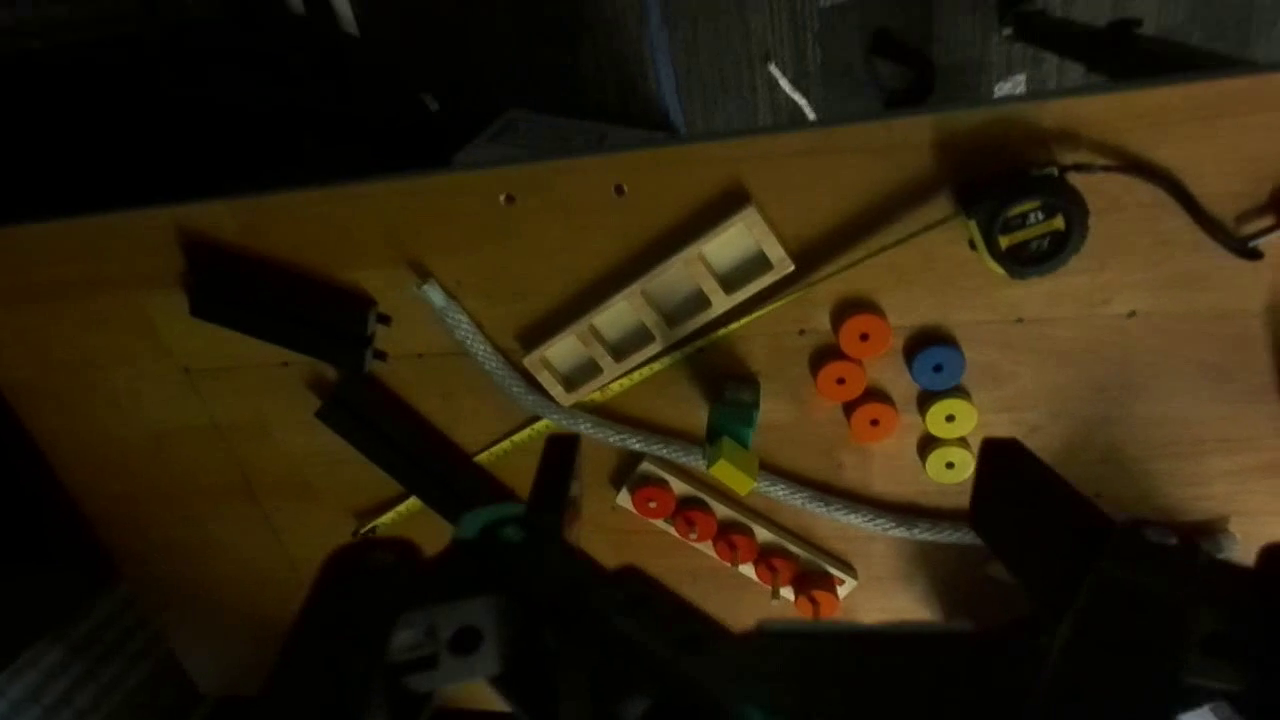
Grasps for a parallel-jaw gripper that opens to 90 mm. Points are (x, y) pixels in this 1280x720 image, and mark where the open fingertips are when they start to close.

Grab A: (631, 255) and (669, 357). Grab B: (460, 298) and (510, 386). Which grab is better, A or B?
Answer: A

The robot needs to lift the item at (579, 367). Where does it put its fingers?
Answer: [[598, 279], [636, 378]]

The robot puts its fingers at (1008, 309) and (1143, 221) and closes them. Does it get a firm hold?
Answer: No

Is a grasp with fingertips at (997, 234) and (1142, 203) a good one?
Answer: No

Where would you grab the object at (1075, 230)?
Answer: [[987, 272], [1070, 140]]

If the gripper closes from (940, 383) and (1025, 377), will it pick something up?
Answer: No

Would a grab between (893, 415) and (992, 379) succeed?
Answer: No

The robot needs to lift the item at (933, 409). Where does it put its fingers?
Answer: [[888, 356], [993, 412]]

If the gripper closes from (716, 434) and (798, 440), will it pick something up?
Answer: No

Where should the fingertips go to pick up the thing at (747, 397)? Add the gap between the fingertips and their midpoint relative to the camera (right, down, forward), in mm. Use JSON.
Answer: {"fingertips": [[692, 441], [772, 451]], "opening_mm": 57, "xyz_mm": [63, 58, 519]}

